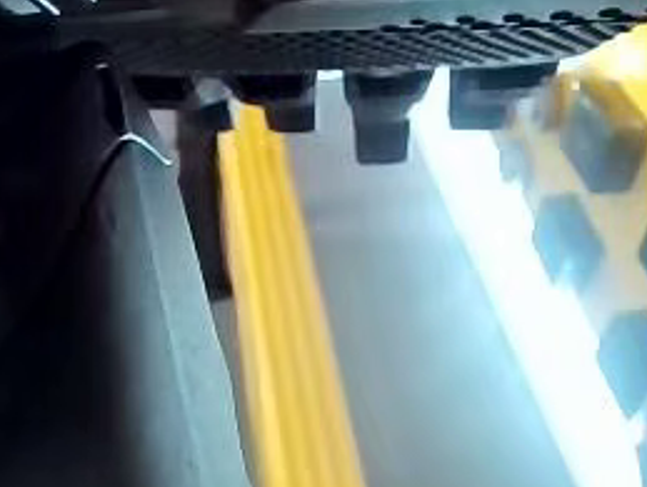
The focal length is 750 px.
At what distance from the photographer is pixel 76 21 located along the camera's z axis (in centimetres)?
7.0

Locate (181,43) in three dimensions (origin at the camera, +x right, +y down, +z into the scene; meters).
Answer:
(-0.016, -0.022, 0.081)

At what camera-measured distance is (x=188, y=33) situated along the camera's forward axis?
7.7cm

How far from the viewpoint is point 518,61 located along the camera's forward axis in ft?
0.292

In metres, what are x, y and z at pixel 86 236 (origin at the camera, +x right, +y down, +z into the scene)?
(-0.020, -0.001, 0.061)

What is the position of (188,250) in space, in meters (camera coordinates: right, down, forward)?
(-0.016, 0.001, 0.092)

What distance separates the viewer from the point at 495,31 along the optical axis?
0.075m

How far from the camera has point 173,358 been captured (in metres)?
0.071

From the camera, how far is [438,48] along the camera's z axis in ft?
0.263

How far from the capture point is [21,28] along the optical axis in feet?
0.202

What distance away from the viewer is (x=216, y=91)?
0.114 meters

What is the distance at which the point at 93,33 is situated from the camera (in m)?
0.073
